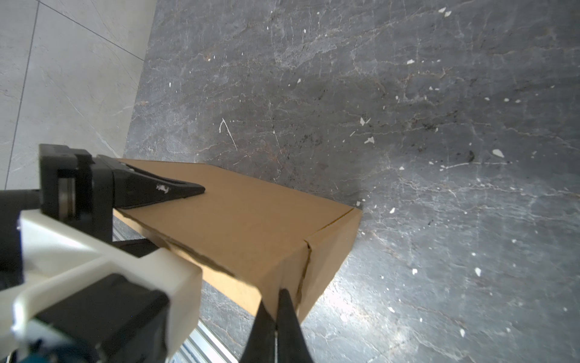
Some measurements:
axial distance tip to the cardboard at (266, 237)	2.8 centimeters.
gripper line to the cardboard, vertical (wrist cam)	Up: 1.0 centimeters.
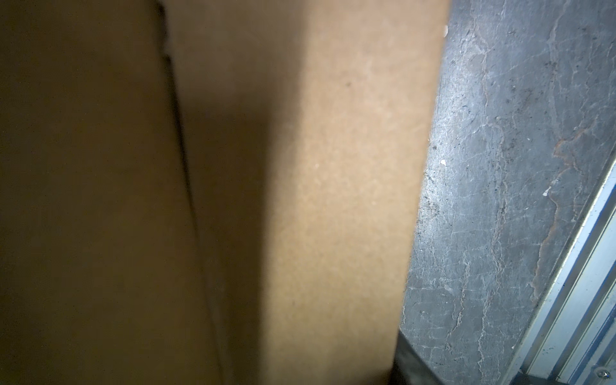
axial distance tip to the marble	11.5 centimeters.
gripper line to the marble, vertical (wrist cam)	Up: 3.6 centimeters.
